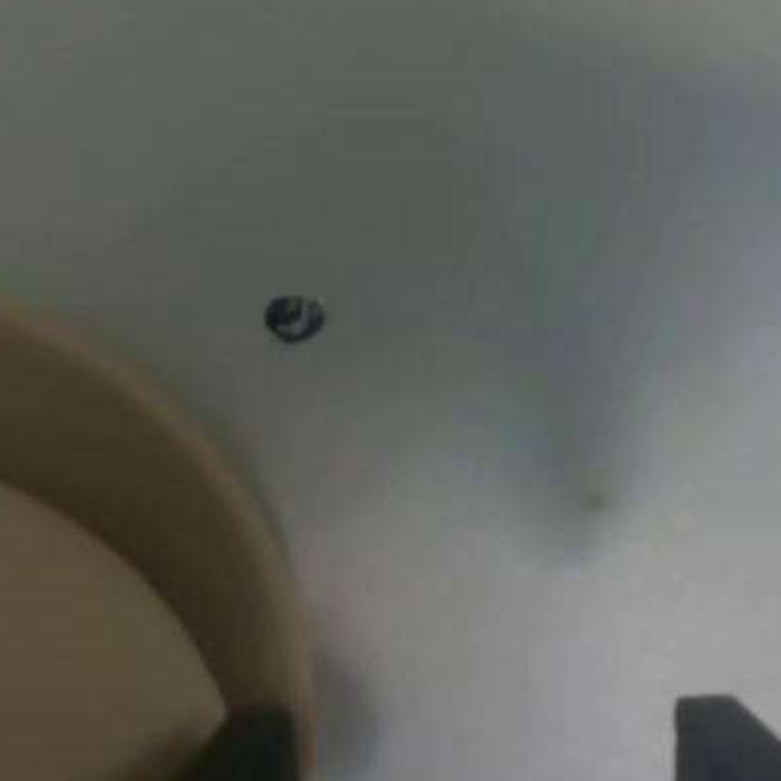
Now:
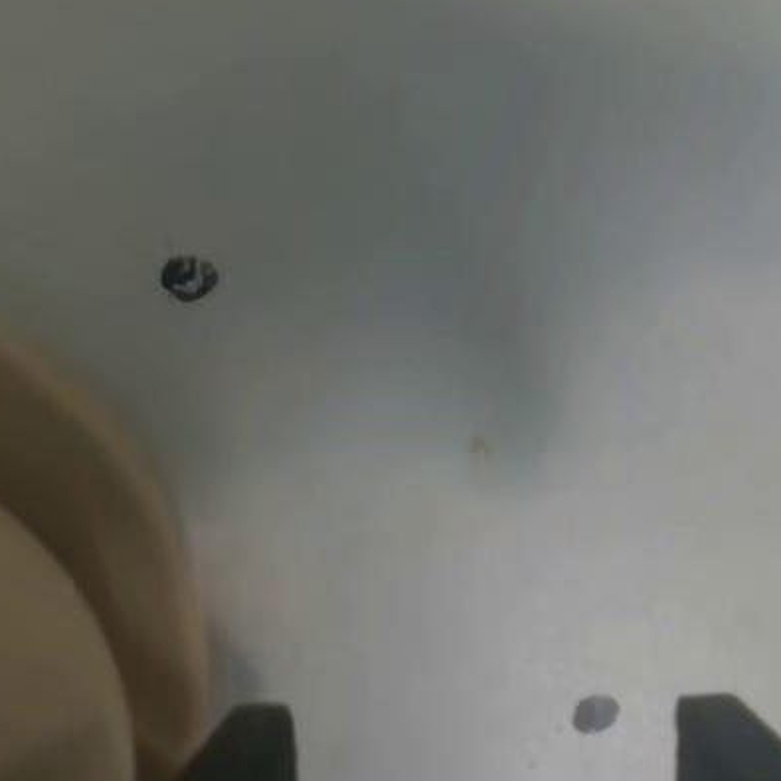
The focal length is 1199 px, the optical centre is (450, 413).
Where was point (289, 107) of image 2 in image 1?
[406, 146]
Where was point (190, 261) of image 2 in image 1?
[296, 302]
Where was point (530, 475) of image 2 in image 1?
[640, 532]
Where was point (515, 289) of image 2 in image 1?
[633, 339]
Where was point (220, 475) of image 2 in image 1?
[318, 520]
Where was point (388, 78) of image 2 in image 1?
[510, 117]
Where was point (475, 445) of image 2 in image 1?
[583, 499]
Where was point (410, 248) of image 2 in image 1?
[524, 293]
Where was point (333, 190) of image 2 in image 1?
[447, 232]
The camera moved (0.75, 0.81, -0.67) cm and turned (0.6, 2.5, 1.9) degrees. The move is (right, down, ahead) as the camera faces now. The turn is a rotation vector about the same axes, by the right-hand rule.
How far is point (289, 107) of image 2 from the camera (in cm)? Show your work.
Same point in image 1: (406, 146)
Lens distortion: small
Without the rotation = (406, 146) rotated by (-0.6, -2.5, -1.9) degrees = (345, 161)
Disparity in x = 345 - 289 = 56 px
Pixels from centre = 345 - 450 = -105 px
Depth = (focal length * move right - pixels from centre * move ahead) / disparity = (1199 * 0.75 - (-105) * (-0.67)) / 56 = (899.25 - 70.35) / 56 = 828.9 / 56 = 14.8 cm
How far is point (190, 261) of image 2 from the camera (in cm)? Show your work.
Same point in image 1: (296, 302)
Lens distortion: small
Without the rotation = (296, 302) rotated by (-0.6, -2.5, -1.9) degrees = (239, 320)
Disparity in y = 320 - 261 = 59 px
Pixels from centre = 320 - 413 = -93 px
Depth = (focal length * move down - pixels from centre * move ahead) / disparity = (1199 * 0.81 - (-93) * (-0.67)) / 59 = (971.19 - 62.31) / 59 = 908.88 / 59 = 15.4 cm
